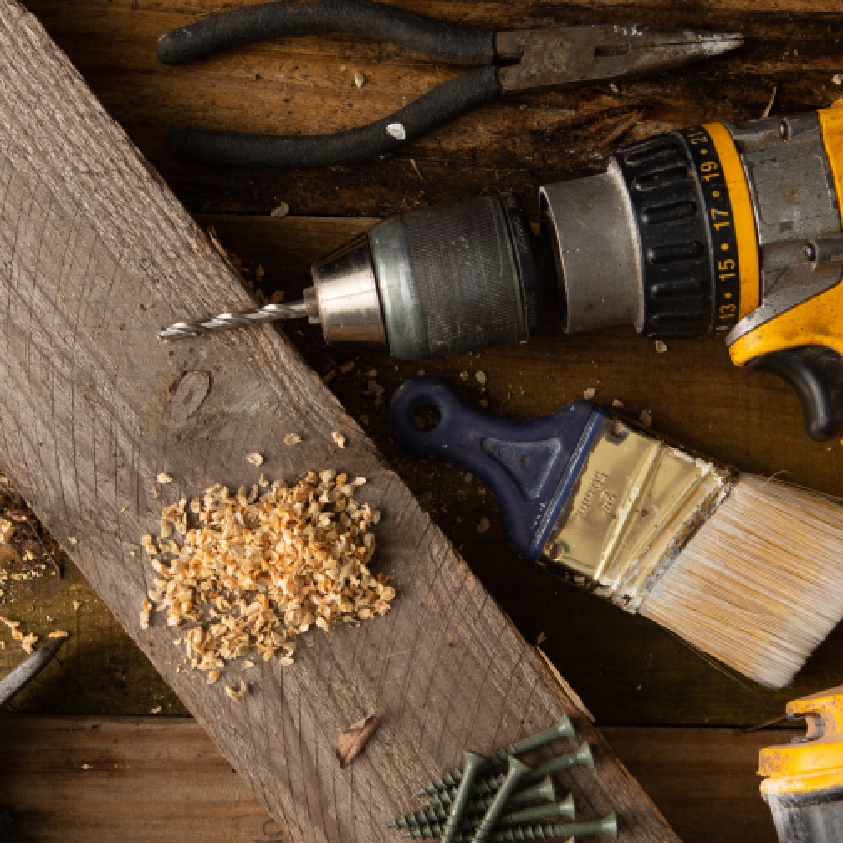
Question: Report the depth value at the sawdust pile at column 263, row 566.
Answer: About 33.4 cm

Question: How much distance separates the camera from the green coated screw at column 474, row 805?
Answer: About 33.5 cm

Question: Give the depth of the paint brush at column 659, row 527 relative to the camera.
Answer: About 36.0 cm

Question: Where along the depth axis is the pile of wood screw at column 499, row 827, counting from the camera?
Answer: About 33.5 cm

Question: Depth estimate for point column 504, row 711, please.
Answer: About 34.2 cm

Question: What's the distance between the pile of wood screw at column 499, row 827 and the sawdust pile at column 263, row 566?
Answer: About 9.8 cm

